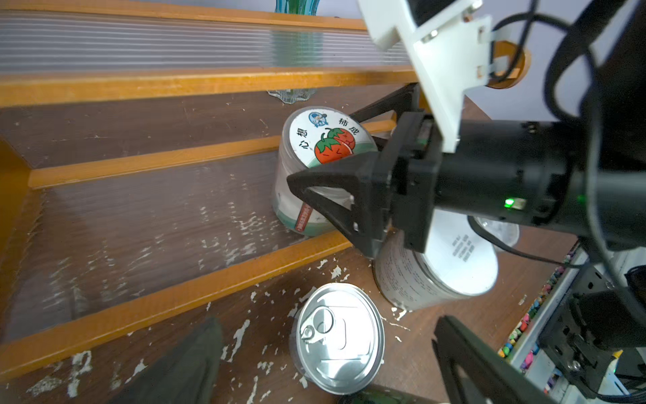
the silver tin at x=337, y=341 width across:
75 mm
the silver tin at x=337, y=341 observed depth:
183 mm
